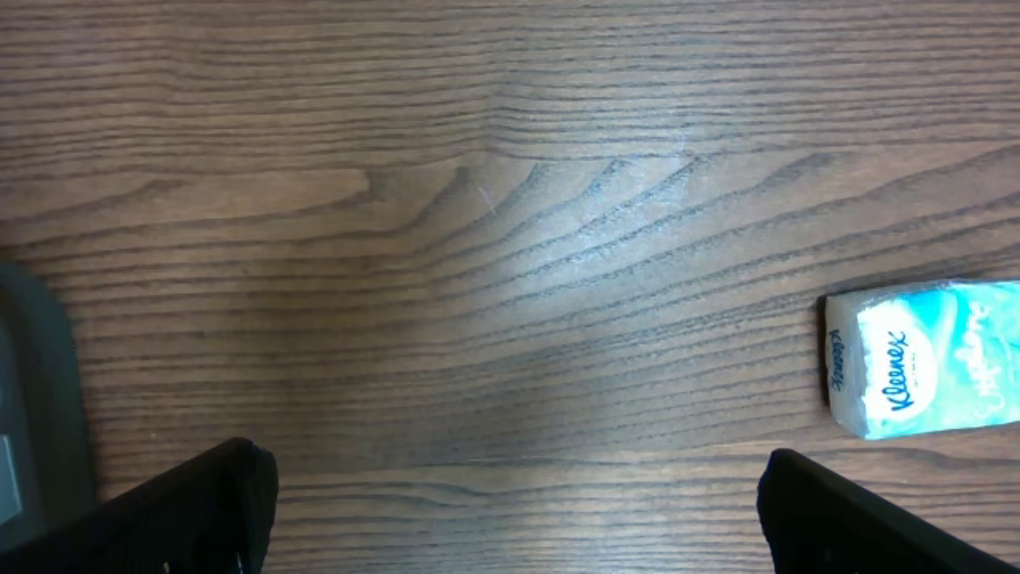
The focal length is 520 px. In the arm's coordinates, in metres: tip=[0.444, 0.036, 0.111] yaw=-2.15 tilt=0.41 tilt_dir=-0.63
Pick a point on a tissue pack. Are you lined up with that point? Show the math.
Tissue pack: at (921, 337)
Where the gripper would land: (503, 357)
Offset right in the picture ≈ 0.150 m
Offset up in the picture ≈ 0.013 m
Picture right, in the arm's axes = (cos(yaw), sin(yaw)) = (cos(-2.15), sin(-2.15)) = (-0.547, -0.837)
Picture up, in the arm's axes = (-sin(yaw), cos(yaw)) = (0.837, -0.547)
Move = offset right * picture right + offset up * picture up = 0.150 * (-0.547, -0.837) + 0.013 * (0.837, -0.547) = (-0.071, -0.133) m
Target = tip + move = (0.444, 0.036) + (-0.071, -0.133) = (0.373, -0.097) m
Distance to move = sqrt((-0.071)^2 + (-0.133)^2) = 0.151 m
Lined up (within 0.02 m)? 0.151 >= 0.02, so no
